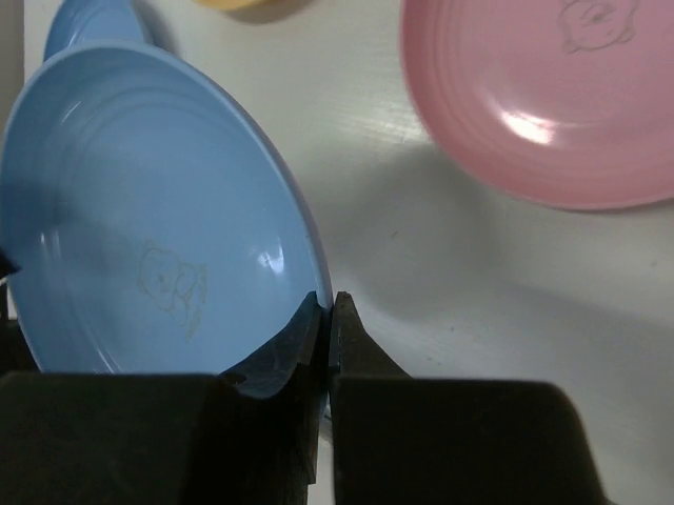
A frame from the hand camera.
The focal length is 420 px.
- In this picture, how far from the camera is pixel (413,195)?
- around 273 millimeters
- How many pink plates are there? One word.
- One
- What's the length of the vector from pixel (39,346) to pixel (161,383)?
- around 248 millimeters
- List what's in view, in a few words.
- Blue plate, pink plate, dark gripper, another blue item, yellowish item, pale surface
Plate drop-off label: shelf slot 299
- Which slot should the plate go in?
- The plate should go in shelf slot 299.
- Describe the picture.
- A dark gripper holds a tilted blue plate over a pale surface, with a pink plate to the right and parts of other blue and yellowish items at the top.
